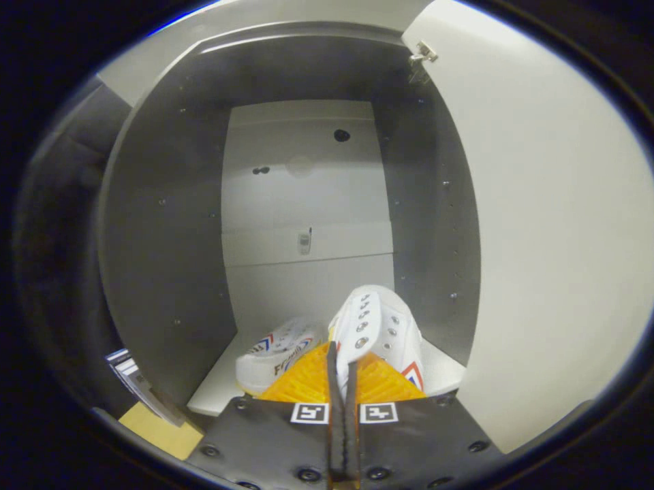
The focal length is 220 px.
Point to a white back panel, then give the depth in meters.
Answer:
[308, 204], 0.443 meters

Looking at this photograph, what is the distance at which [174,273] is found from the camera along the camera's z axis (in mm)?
232

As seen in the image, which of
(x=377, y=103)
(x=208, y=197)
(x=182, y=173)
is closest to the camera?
(x=182, y=173)

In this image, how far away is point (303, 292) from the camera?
1.434 ft

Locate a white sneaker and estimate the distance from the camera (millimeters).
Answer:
(281,350), 246 millimeters

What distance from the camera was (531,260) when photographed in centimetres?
11.9

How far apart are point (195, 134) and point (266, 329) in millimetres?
449

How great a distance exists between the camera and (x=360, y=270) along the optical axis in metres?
0.449

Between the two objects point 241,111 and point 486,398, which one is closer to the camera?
point 486,398

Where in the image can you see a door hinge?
[424,53]

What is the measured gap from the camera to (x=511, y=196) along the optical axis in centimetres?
13.5

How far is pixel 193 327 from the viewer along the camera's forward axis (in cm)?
24.7

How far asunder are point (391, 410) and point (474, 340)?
19.1 centimetres

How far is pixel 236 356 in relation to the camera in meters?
0.297

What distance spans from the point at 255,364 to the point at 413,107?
1.510 ft

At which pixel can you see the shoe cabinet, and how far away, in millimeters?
[175, 224], 246 millimeters

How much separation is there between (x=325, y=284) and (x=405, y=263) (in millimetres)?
165

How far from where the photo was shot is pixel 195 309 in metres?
0.270

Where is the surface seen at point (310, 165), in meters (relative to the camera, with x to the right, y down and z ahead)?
(-0.038, -0.195, 0.447)

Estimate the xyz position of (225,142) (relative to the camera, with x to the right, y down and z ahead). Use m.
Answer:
(-0.237, -0.269, 0.423)
